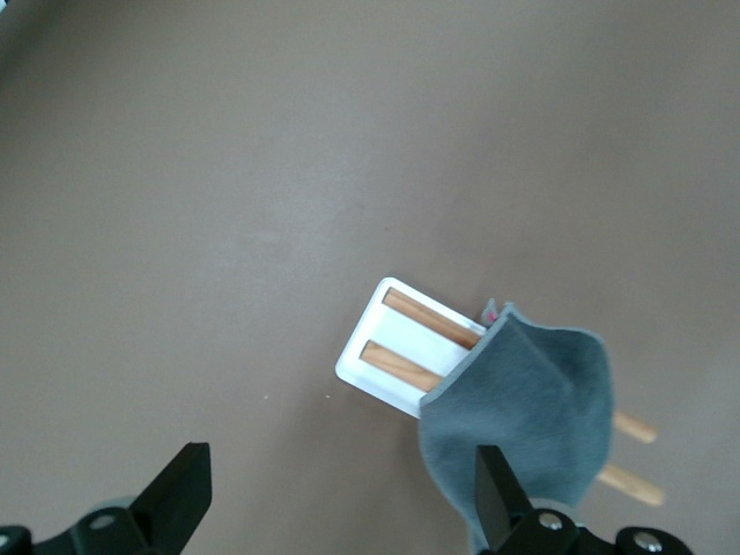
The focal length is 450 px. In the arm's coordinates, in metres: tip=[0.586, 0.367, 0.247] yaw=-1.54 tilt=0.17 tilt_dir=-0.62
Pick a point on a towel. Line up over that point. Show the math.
Towel: pixel (531, 416)
Going straight down, the gripper lands at: (335, 364)
Gap right in the image ≈ 0.123 m
Gap up in the image ≈ -0.021 m
Image right, in the arm's axes = (cos(yaw), sin(yaw)) = (cos(-1.54), sin(-1.54)) = (0.031, -1.000)
Image up, in the arm's axes = (-sin(yaw), cos(yaw)) = (1.000, 0.031)
Move = gap right × image right + gap up × image up = 0.123 × (0.031, -1.000) + (-0.021) × (1.000, 0.031) = (-0.017, -0.124) m
Goal = tip + move = (0.586, 0.367) + (-0.017, -0.124) = (0.569, 0.243) m
Length of the move = √((-0.017)² + (-0.124)²) = 0.125 m
Lined up to begin with (within 0.02 m)? 0.125 ≥ 0.02, so no
